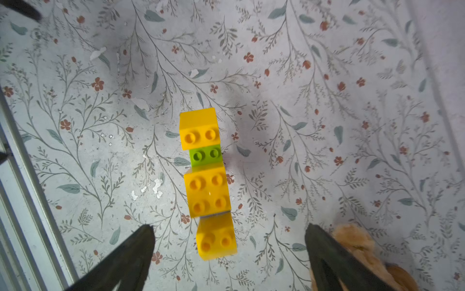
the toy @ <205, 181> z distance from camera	123 mm
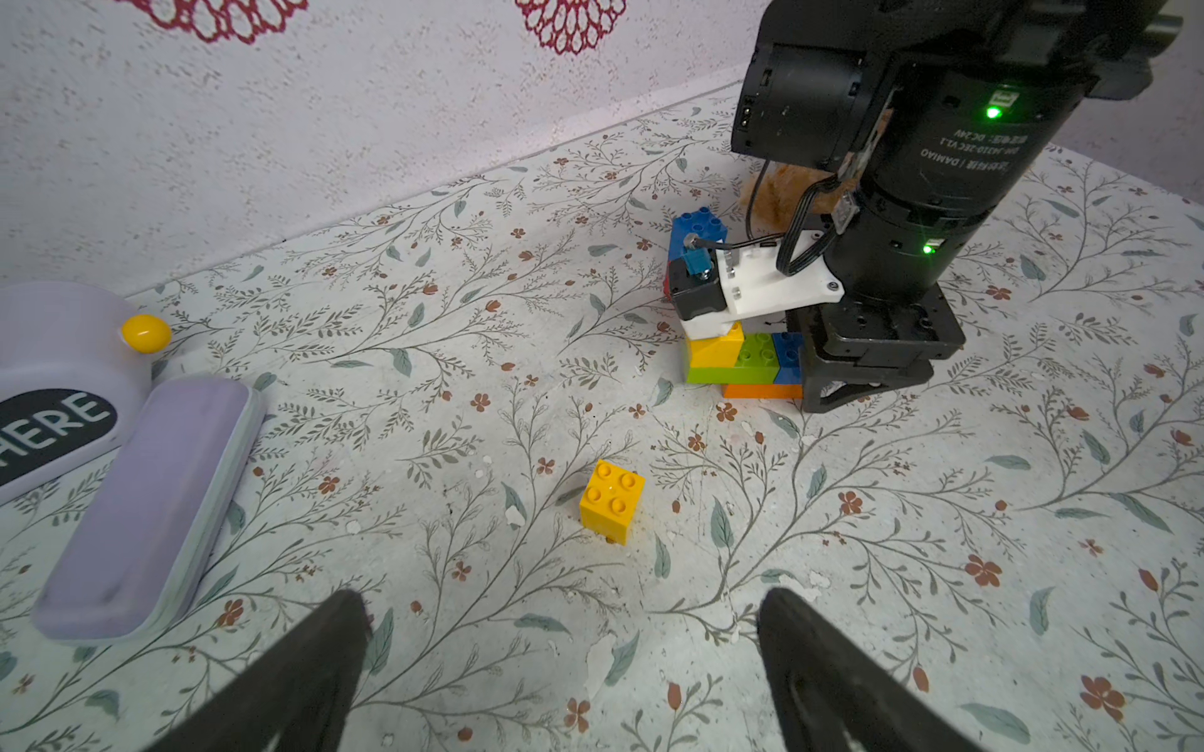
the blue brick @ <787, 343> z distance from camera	299 mm
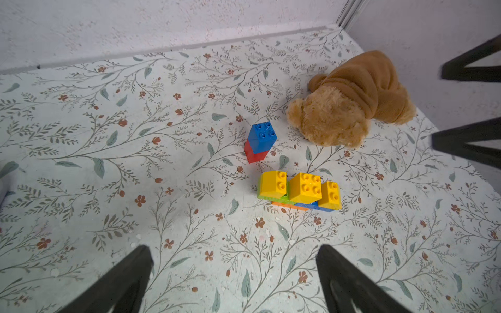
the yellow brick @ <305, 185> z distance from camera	244 mm
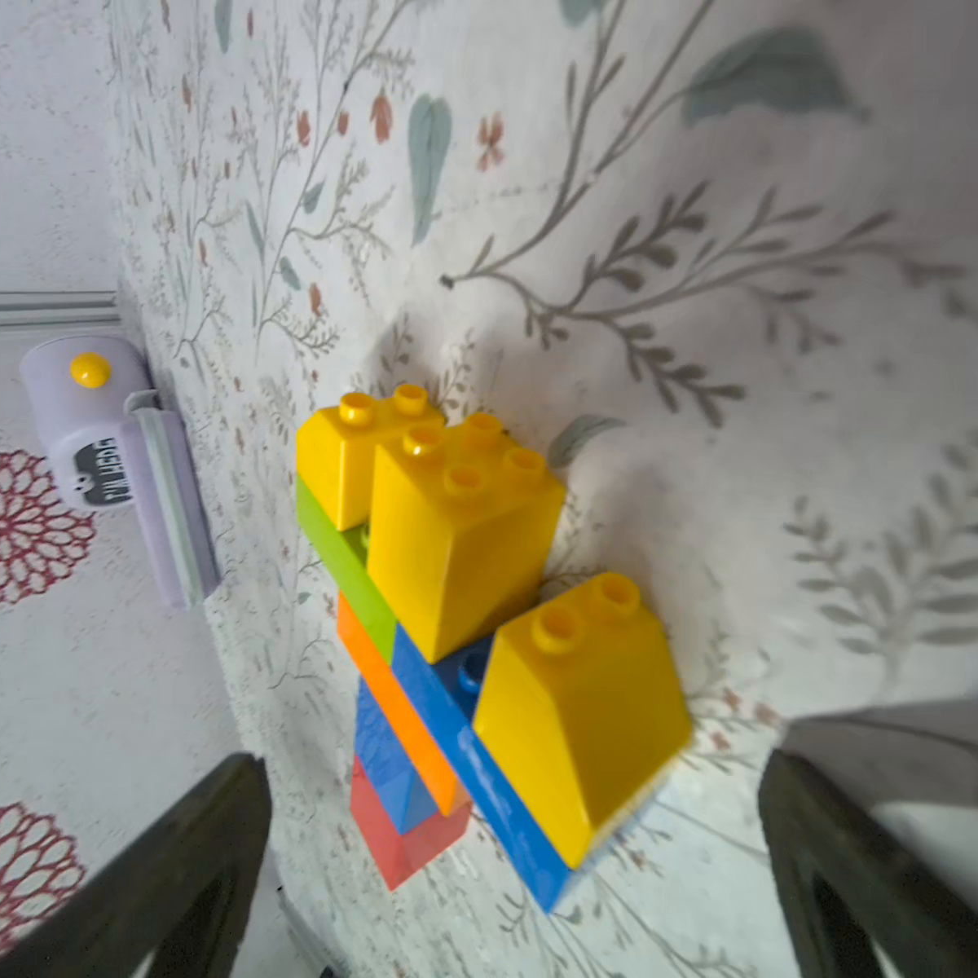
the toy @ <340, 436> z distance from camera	140 mm
